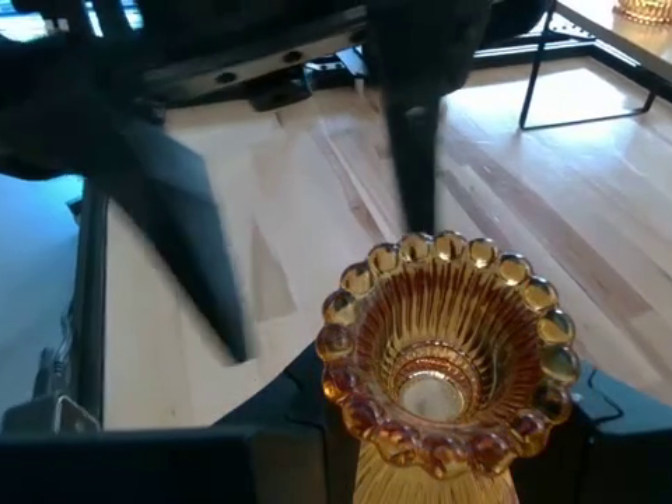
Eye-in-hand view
What's the depth of pixel 662,206 in this frame? Measure in meters.

0.43 metres.

How much greater is the camera distance to pixel 584,60 than to pixel 224,301? Measure in meters.

0.57 metres.

Could you check which is nearer to the camera, pixel 569,94 or pixel 387,410?

Pixel 387,410.

Camera distance of pixel 349,457? Measure in meters.

0.08 metres.

